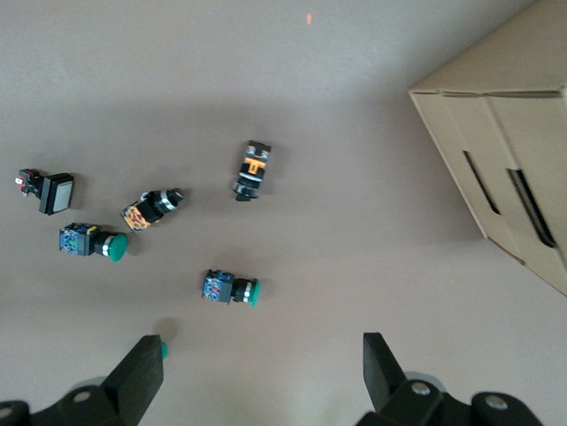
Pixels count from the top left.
depth from camera for the spot at pixel (237, 143)
In cm, please.
=> 44.1 centimeters.
The spot at pixel (434, 41) is how far from the camera, in cm?
=> 40.4 centimeters.
Which one is farther, camera-wise: the spot at pixel (410, 342) or the spot at pixel (320, 19)?
=> The spot at pixel (410, 342).
